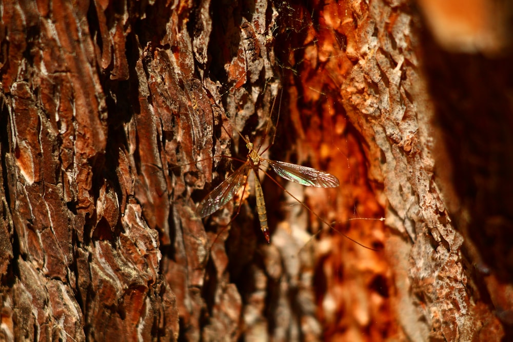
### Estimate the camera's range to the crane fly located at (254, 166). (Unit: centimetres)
~14.6 cm

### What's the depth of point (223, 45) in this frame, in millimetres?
~131 mm

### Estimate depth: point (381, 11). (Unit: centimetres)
~11.8 cm

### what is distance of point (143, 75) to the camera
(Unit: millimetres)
~126 mm

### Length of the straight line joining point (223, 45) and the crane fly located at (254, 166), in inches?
~1.3 in

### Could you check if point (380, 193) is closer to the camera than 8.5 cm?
no

